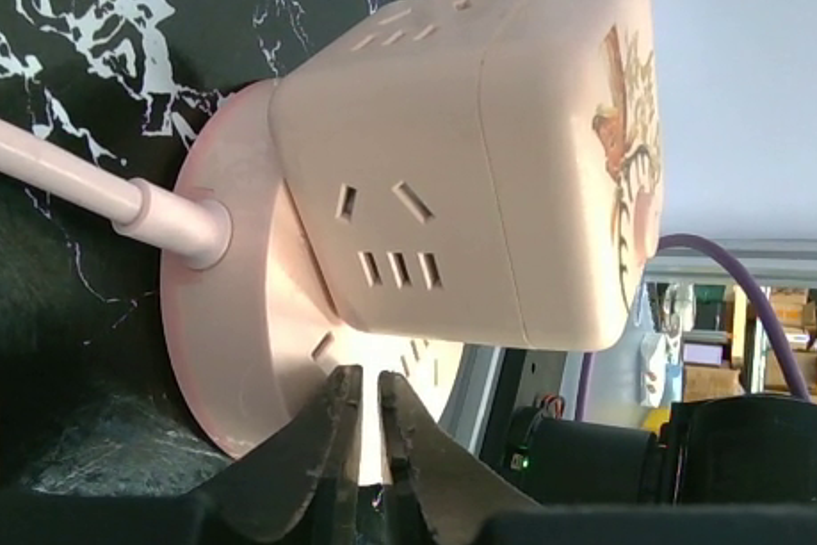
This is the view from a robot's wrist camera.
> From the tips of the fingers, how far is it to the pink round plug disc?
3.0cm.
